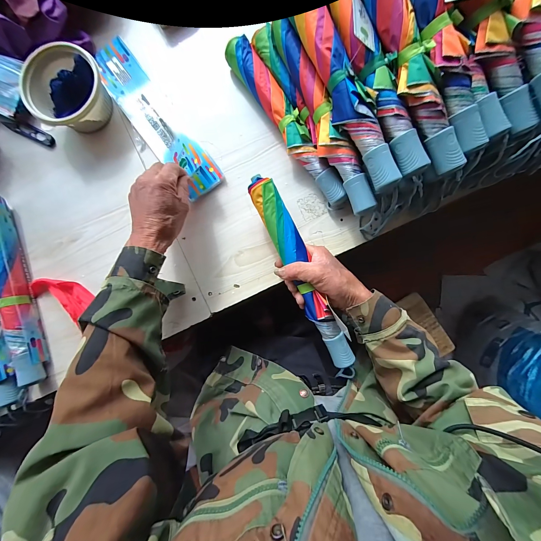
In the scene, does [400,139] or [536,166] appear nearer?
[400,139]

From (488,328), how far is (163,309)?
4.147 feet

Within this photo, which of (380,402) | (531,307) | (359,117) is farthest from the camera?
(531,307)

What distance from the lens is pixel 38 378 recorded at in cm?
44.0

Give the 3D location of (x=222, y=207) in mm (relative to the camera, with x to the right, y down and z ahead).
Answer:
(-90, -118, 466)

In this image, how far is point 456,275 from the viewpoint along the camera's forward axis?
115.6cm

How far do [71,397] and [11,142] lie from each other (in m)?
0.545

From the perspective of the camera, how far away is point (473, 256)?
3.650ft

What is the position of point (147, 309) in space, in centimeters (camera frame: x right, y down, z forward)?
(-16.5, 5.3, 33.1)

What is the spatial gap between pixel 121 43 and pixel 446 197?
2.194 ft

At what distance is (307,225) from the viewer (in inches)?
17.93

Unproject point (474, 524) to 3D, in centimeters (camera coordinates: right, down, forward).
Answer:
(14.6, 18.2, 17.7)

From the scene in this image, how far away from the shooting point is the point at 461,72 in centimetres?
32.4

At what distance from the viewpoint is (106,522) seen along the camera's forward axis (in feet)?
0.628

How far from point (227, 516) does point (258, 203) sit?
0.370 meters

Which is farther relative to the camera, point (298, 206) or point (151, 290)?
point (298, 206)

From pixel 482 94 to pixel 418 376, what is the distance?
407mm

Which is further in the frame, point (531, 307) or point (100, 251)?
point (531, 307)

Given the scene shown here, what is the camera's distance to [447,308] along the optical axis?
1.159 meters

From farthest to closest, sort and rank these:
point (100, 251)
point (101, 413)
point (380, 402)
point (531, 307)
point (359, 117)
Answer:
1. point (531, 307)
2. point (100, 251)
3. point (380, 402)
4. point (359, 117)
5. point (101, 413)

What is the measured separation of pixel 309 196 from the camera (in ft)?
1.494

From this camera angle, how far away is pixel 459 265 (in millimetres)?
1135

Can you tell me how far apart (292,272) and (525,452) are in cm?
32.1
